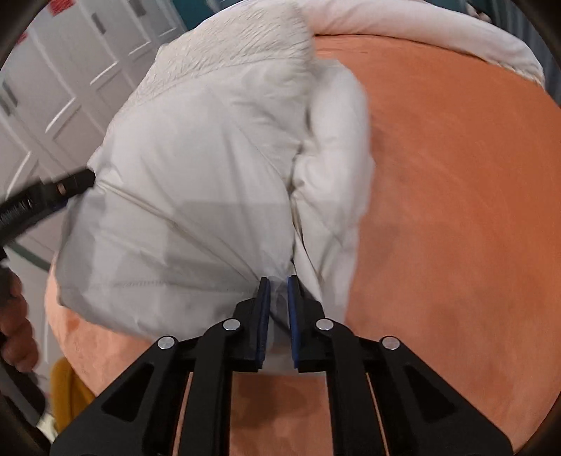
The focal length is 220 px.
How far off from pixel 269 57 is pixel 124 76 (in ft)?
4.947

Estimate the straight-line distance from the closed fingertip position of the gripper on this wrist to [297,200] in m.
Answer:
0.054

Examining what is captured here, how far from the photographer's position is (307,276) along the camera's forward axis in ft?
0.372

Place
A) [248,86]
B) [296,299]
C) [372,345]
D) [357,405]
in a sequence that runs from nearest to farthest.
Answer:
1. [357,405]
2. [372,345]
3. [296,299]
4. [248,86]

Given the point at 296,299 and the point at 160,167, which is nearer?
the point at 296,299

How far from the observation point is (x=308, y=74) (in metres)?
0.149

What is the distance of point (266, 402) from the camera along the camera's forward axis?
4.66 inches

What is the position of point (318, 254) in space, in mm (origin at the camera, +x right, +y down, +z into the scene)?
(22, 15, 119)

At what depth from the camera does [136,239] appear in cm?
13.1

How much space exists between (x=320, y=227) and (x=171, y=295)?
102mm

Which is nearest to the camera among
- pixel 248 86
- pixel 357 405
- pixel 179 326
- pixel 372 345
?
pixel 357 405

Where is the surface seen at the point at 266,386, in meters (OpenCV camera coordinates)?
(-0.010, 0.113, 0.125)

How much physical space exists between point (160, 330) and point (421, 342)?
0.184m

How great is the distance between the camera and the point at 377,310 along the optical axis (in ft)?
0.429

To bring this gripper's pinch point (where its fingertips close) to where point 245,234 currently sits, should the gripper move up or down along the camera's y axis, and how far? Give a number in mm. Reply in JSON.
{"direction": "up", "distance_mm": 32}

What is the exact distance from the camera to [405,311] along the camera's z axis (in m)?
0.126

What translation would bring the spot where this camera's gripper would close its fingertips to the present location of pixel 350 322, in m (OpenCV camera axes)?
(0.047, 0.028, 0.004)

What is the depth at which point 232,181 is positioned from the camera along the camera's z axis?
0.130 m

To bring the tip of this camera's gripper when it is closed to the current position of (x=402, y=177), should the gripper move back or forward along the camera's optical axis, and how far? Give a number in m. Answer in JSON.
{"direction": "forward", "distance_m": 0.054}

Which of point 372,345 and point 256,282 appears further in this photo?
point 256,282

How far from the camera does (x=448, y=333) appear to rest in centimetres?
11.2

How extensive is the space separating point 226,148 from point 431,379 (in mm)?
158

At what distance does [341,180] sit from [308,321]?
0.280 ft

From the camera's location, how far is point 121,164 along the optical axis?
0.444 ft

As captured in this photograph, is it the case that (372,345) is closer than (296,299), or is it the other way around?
(372,345)

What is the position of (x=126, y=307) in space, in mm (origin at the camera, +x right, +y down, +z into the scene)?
(-114, 59, 123)

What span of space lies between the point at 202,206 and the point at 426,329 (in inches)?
7.00
